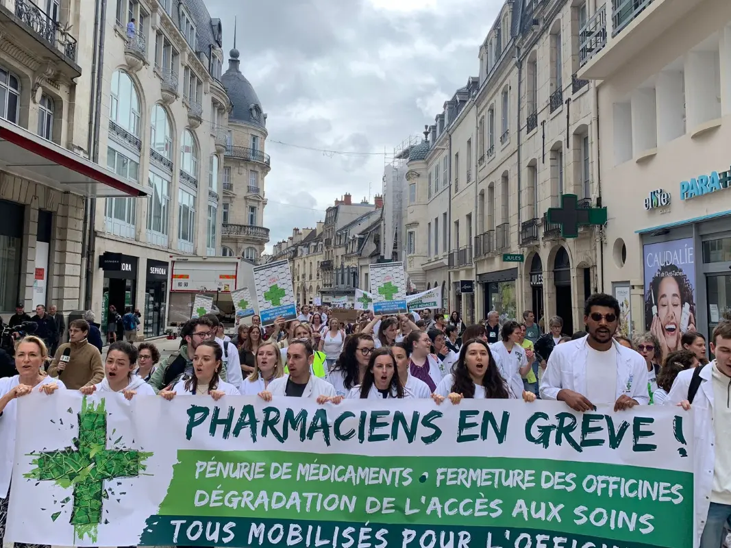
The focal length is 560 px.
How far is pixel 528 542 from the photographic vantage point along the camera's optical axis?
359 centimetres

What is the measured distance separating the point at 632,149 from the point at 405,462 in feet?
37.9

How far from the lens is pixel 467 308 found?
27391 millimetres

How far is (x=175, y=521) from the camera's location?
376cm

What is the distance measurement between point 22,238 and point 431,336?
12.6 m

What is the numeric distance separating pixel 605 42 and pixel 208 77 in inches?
933

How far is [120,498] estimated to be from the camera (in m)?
3.81

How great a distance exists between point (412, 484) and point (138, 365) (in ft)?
8.96

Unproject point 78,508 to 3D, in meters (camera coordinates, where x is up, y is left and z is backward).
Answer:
(-1.59, 1.95, -3.78)

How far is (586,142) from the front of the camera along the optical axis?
1519cm

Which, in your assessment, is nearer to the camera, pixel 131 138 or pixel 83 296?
pixel 83 296

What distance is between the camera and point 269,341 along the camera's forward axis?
542 cm

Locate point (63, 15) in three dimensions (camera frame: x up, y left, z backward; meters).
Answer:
(7.71, 9.00, -16.59)

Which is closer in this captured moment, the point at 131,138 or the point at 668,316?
the point at 668,316

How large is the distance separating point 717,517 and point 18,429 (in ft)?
15.1

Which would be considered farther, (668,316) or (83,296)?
(83,296)

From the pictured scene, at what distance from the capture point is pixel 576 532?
3.60 meters

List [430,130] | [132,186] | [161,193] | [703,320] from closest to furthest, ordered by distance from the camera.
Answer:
[703,320]
[132,186]
[161,193]
[430,130]

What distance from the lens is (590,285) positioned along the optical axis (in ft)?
48.8

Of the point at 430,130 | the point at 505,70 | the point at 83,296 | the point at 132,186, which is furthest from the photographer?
the point at 430,130

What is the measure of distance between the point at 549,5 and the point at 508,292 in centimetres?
979

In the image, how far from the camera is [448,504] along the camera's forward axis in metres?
3.73

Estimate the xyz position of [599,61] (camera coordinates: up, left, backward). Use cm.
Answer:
(492, -544, -1289)
